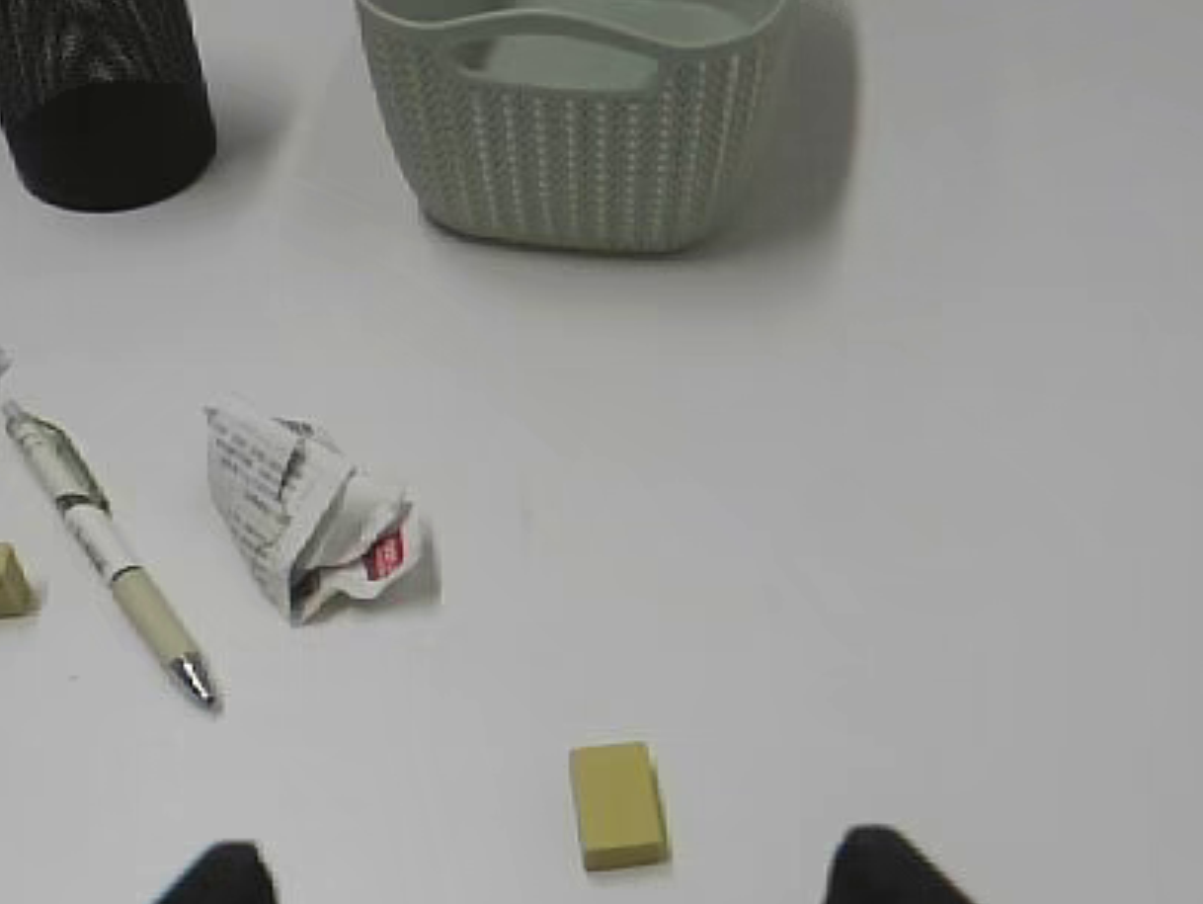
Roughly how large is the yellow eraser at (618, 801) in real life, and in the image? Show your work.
True size ≈ 3.4 cm
Edges: (610, 744), (627, 867)
Size in the image = √((627 − 610)² + (867 − 744)²) = 124 px
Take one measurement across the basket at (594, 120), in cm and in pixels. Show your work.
True size ≈ 13.0 cm
Edges: (386, 120), (765, 120)
Size in the image = 765 − 386 = 379 px
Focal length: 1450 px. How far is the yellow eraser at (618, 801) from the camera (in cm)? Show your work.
Distance from the camera = focal length × true size ÷ size in the image = 1450 × 3.4 ÷ 124 = 39.8 cm
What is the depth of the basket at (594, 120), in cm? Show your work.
Distance from the camera = focal length × true size ÷ size in the image = 1450 × 13.0 ÷ 379 = 49.7 cm
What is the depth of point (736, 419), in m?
0.479
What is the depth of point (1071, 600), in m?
0.428
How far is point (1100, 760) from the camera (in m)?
0.394
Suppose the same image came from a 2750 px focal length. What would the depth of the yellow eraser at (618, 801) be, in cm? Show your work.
Distance from the camera = focal length × true size ÷ size in the image = 2750 × 3.4 ÷ 124 = 75.4 cm
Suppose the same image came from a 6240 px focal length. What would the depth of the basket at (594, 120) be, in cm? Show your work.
Distance from the camera = focal length × true size ÷ size in the image = 6240 × 13.0 ÷ 379 = 214.0 cm
